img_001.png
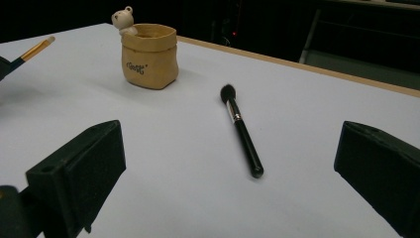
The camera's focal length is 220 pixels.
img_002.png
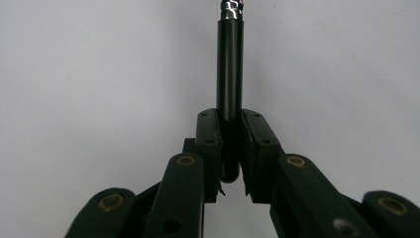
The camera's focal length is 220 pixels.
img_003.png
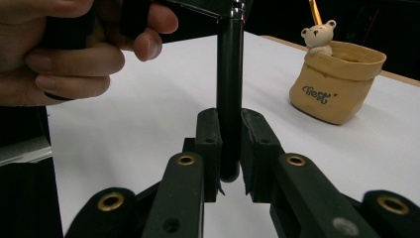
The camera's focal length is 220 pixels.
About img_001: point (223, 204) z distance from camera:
170 millimeters
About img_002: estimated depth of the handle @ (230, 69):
84 millimeters
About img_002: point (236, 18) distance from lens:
83 millimeters
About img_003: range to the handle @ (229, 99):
86 millimeters
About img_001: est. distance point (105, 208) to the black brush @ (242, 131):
143 millimeters
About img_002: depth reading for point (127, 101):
136 millimeters
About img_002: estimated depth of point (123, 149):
135 millimeters
